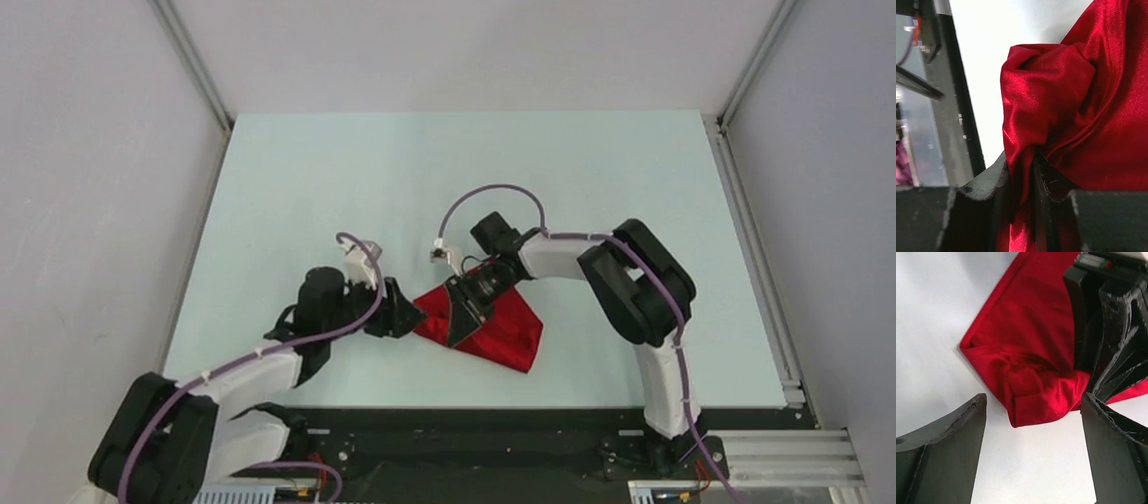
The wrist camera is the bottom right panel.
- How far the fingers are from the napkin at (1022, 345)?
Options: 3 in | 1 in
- 3 in
